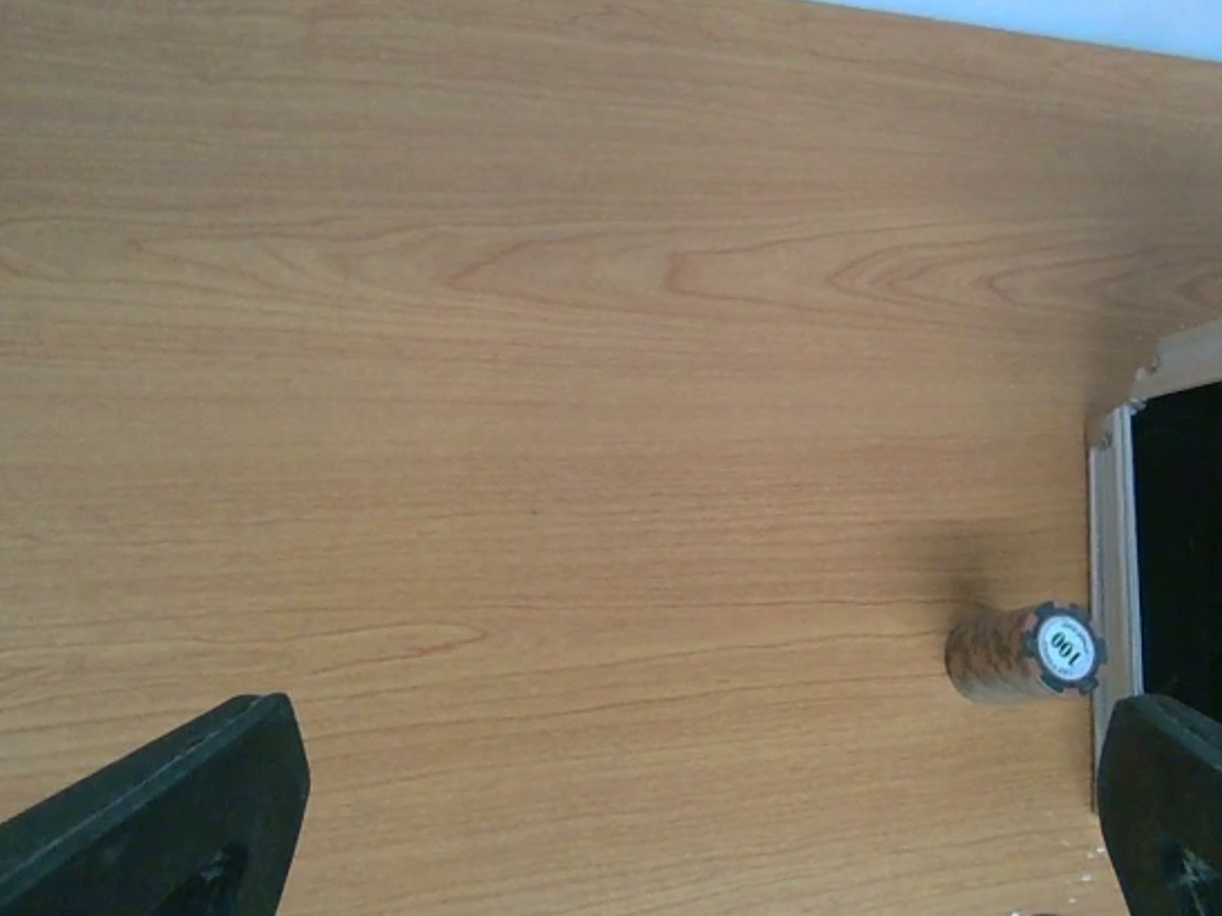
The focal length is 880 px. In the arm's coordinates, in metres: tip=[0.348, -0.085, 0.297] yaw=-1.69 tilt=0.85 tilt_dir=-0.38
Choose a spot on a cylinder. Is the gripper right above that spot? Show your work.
Cylinder: pixel (1028, 653)
Spot straight below the gripper: (502, 769)
Gap right in the image ≈ 0.202 m
Gap up in the image ≈ 0.045 m
Image right, in the arm's axes = (cos(yaw), sin(yaw)) = (cos(-1.69), sin(-1.69)) = (-0.119, -0.993)
Image up, in the arm's axes = (-sin(yaw), cos(yaw)) = (0.993, -0.119)
Move = gap right × image right + gap up × image up = 0.202 × (-0.119, -0.993) + 0.045 × (0.993, -0.119) = (0.021, -0.206) m
New position = tip + move = (0.348, -0.085) + (0.021, -0.206) = (0.369, -0.291) m
Length of the move = √(0.021² + (-0.206)²) = 0.207 m
Lined up (within 0.02 m)? 0.207 ≥ 0.02, so no
